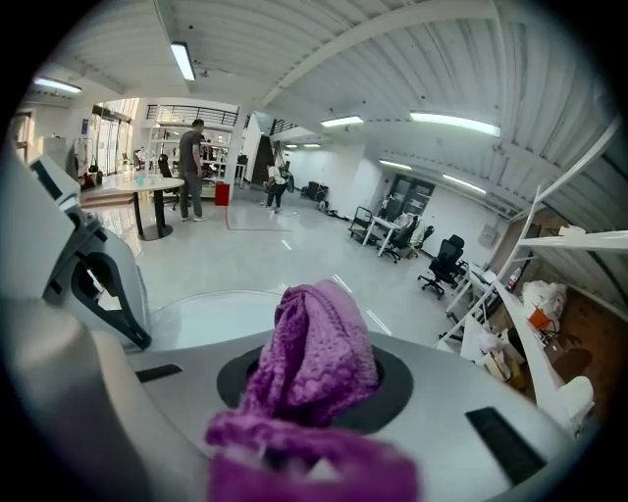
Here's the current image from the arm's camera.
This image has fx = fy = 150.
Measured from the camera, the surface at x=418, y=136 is 2387 millimeters away.
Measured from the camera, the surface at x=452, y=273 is 2509 millimeters away.
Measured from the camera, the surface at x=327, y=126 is 3622 millimeters away.
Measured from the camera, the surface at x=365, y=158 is 4414 millimeters away.
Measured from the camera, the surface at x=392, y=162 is 4084 millimeters away.
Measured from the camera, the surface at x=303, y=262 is 2213 millimeters away.
